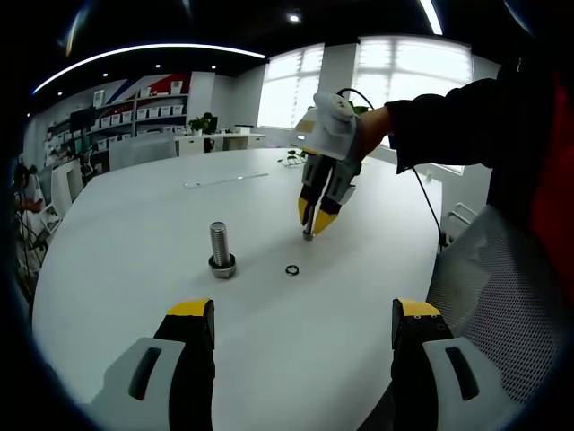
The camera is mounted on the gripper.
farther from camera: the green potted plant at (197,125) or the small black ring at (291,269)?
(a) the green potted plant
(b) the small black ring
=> (a)
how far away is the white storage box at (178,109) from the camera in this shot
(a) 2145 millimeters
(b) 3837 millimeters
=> (b)
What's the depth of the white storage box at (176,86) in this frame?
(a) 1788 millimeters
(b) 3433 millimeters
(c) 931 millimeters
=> (b)
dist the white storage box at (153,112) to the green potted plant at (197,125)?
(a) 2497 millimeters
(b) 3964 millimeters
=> (a)
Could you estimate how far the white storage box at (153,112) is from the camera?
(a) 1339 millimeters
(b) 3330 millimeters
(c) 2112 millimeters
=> (b)
